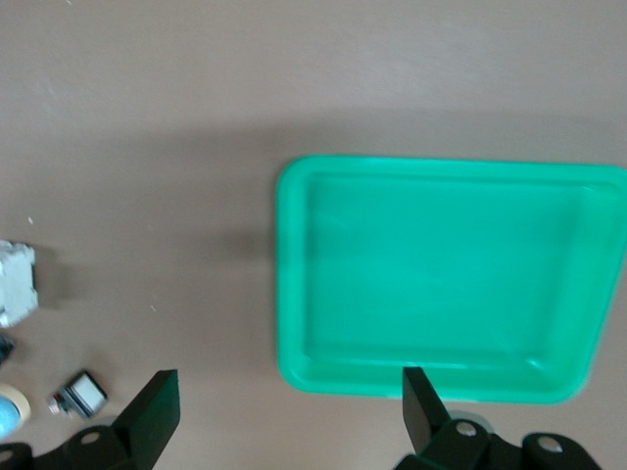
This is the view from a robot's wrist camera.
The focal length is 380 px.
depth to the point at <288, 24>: 33 cm
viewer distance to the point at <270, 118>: 36 cm
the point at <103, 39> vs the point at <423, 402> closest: the point at <423, 402>
